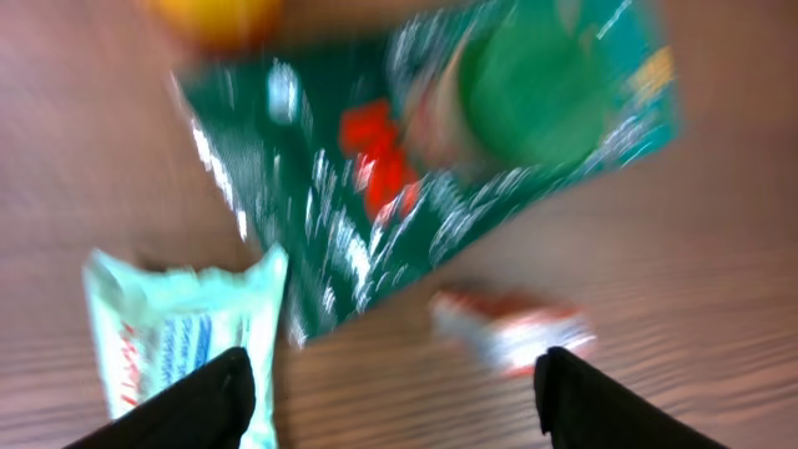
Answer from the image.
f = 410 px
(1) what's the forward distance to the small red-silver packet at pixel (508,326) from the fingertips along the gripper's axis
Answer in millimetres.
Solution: 75
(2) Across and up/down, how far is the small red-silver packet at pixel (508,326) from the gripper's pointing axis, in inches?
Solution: right: 2.0, then down: 2.0
